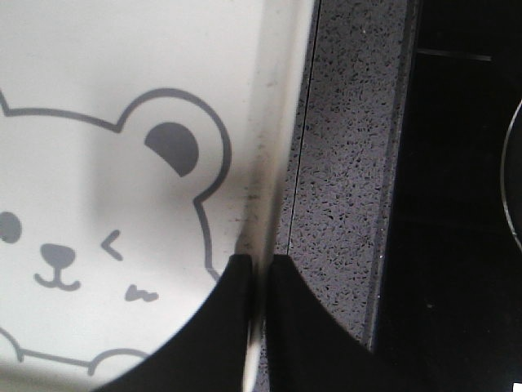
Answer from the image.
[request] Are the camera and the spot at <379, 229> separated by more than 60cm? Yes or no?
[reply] no
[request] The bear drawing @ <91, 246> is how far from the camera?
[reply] 13.3cm
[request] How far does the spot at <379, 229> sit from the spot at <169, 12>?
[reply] 19.2cm
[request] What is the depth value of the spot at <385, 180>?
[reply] 26.0cm
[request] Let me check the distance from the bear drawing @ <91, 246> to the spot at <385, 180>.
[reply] 18.6cm
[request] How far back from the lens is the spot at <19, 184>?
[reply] 13.1cm
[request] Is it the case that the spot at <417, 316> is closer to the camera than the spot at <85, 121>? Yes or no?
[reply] no
